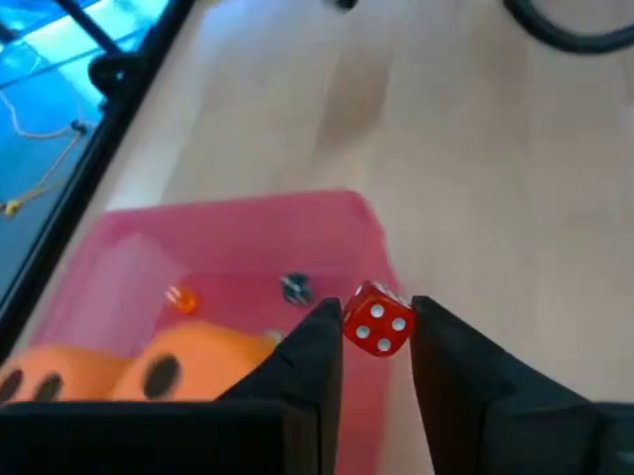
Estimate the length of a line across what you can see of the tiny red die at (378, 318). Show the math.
Actual size ~ 1.5 cm
Edges: (358, 345), (395, 296)
Apparent size = sqrt((395 - 358)**2 + (345 - 296)**2) = 61 px
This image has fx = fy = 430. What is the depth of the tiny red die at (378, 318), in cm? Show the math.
Distance from the camera = focal length * actual size / apparent size = 430 * 1.5 / 61 = 10.6 cm
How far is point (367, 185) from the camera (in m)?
0.286
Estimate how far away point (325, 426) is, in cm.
7.1
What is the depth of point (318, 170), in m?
0.310
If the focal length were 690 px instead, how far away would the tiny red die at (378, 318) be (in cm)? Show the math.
Distance from the camera = focal length * actual size / apparent size = 690 * 1.5 / 61 = 17.0 cm
